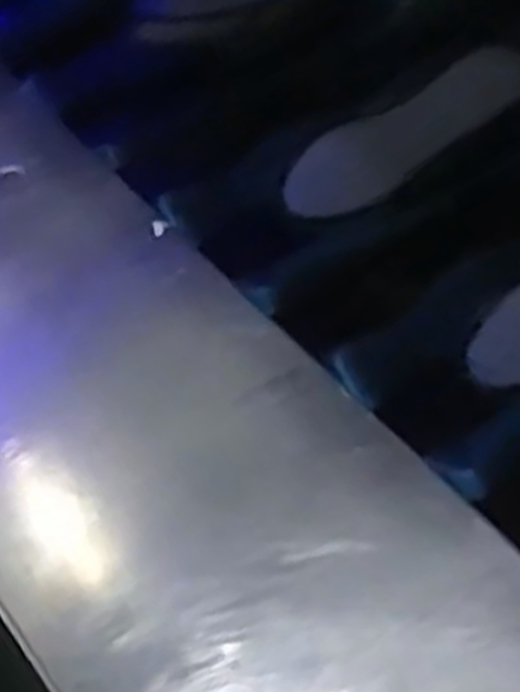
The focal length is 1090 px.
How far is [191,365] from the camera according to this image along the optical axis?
2.133ft

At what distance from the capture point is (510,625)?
55.3 cm

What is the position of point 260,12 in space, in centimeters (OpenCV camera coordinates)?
(0.0, -26.3, 86.3)

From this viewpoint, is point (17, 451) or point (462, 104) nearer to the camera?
point (17, 451)

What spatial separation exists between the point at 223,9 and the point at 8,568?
19.18 inches

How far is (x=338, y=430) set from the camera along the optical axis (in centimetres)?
61.9

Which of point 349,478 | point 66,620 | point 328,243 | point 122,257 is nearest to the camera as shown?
point 66,620

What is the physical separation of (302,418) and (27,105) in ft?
1.17

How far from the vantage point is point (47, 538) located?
1.879 feet

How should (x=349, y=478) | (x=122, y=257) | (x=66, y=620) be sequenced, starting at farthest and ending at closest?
(x=122, y=257) > (x=349, y=478) > (x=66, y=620)

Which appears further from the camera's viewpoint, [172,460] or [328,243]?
[328,243]

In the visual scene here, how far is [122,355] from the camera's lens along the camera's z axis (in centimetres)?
65.6

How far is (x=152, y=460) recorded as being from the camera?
60.7 centimetres

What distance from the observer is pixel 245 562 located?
0.57 metres

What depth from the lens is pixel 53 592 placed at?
55.3 cm

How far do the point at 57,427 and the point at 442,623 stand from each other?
233mm

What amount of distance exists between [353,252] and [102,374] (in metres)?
0.23

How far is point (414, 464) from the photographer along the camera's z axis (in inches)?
24.06

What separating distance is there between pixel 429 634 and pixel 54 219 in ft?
1.20

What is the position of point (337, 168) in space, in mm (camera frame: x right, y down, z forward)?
(56, -129, 804)

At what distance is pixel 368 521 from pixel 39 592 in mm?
175

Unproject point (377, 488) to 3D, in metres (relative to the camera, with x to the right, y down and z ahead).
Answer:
(0.063, 0.077, 0.597)
